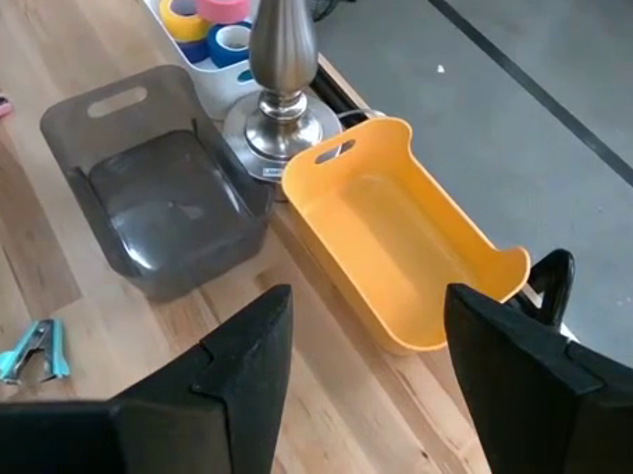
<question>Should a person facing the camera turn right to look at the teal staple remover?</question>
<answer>Yes.</answer>
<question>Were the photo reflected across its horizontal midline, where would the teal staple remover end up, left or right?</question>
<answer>Left.</answer>
